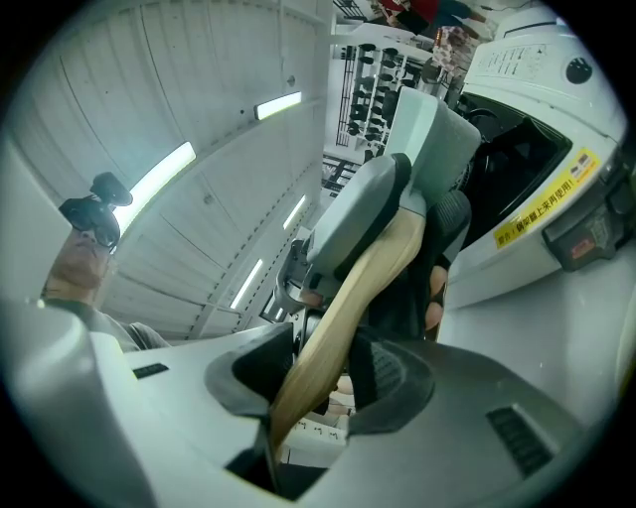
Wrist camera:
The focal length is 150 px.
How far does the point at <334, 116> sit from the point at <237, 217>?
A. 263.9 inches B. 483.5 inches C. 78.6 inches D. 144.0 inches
A
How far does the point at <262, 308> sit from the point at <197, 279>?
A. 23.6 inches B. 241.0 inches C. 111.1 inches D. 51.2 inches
C
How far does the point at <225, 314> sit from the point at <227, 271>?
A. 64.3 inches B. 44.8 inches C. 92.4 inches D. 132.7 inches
B
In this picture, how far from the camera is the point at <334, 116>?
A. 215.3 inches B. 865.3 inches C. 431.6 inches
A
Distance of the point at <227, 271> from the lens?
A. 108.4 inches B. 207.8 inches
A
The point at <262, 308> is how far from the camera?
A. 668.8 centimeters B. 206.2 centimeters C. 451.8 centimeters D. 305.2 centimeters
C
